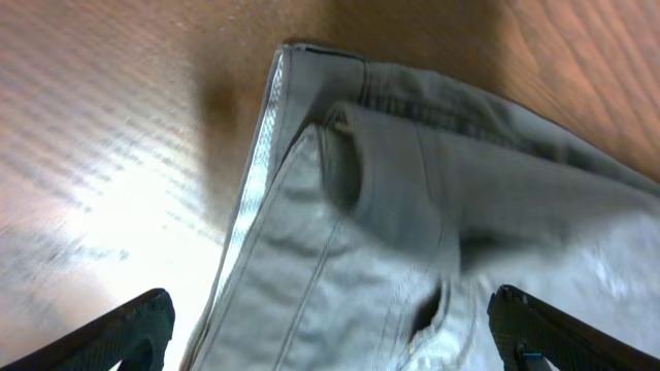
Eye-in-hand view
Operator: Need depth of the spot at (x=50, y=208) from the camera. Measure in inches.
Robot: ~5.6 inches
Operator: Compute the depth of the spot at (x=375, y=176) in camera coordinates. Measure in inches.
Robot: ~6.7 inches
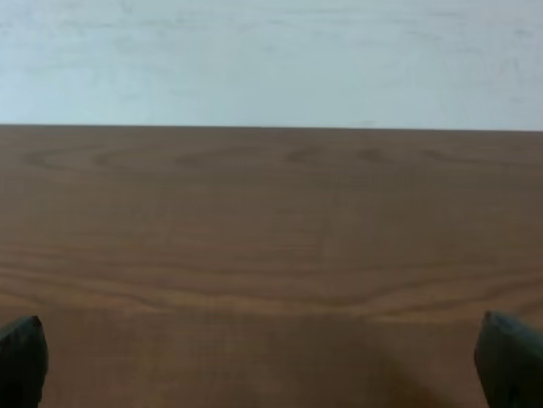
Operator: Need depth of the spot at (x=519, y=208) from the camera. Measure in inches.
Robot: ~17.2 inches
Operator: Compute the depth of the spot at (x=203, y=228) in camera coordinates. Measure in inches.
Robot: ~16.2 inches
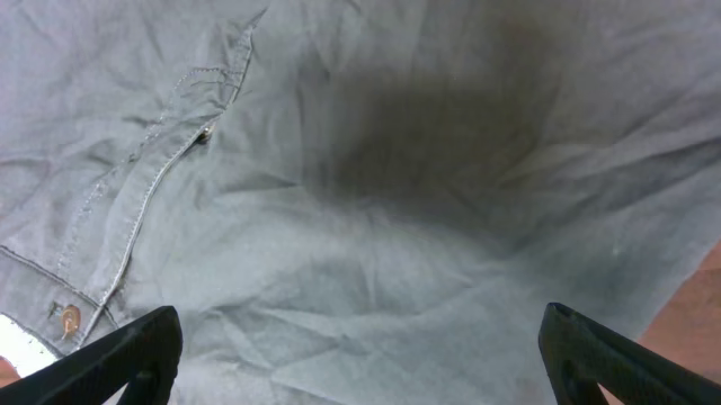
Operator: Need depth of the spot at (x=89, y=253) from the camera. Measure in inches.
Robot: ~8.6 inches
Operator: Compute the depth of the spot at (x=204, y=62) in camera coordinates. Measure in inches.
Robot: ~8.3 inches
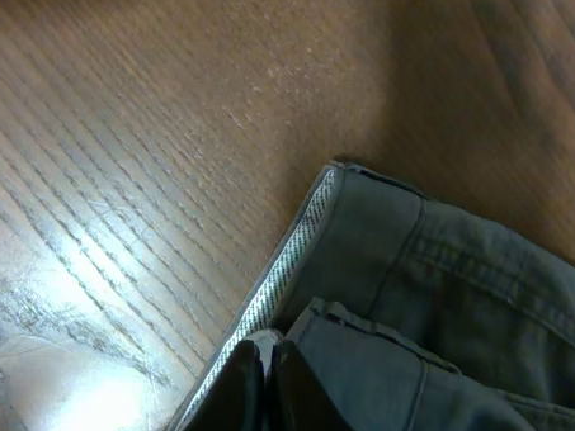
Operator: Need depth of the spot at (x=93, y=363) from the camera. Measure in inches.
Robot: ~6.5 inches
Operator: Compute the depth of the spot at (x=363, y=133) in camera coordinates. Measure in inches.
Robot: ~6.5 inches
